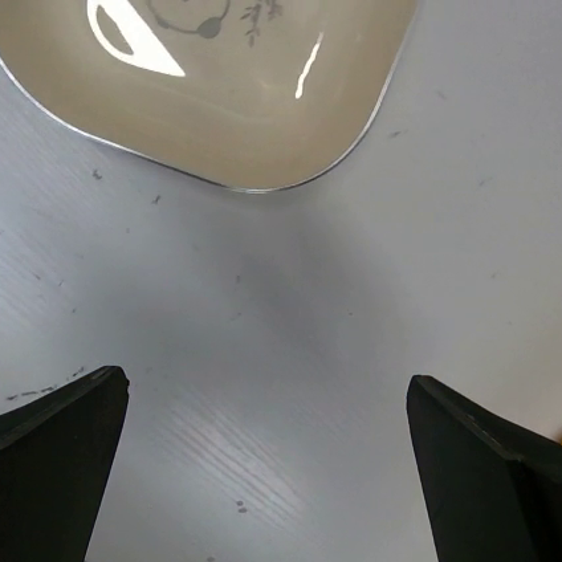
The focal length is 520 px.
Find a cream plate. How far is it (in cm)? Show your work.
Position in the image: (239, 93)
Endpoints: (29, 95), (382, 95)
Span in the image = 382 − 29 = 353 px
Real span ≈ 13.7 cm
Depth = focal length × real span / span in the image = 520 × 13.7 / 353 = 20.2 cm
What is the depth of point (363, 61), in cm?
21.9
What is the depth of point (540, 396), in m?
0.299
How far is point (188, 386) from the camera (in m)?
0.260
